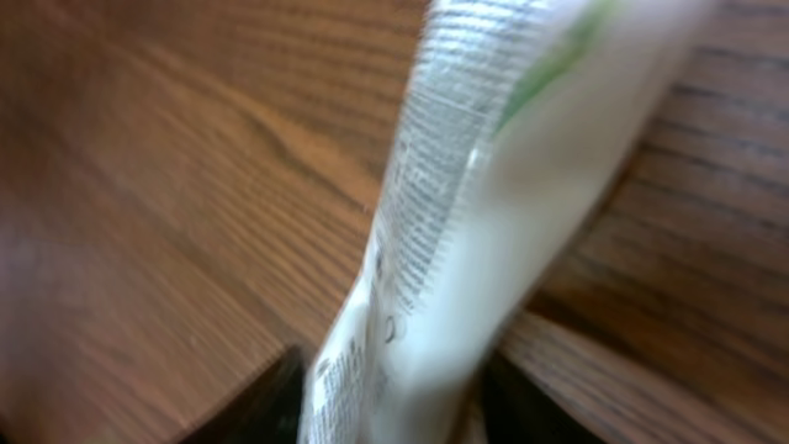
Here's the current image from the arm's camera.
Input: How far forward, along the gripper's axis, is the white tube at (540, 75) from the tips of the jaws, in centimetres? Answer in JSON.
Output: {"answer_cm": 3.1}
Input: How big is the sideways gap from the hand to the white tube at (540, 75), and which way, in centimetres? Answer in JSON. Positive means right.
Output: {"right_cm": 3.6}
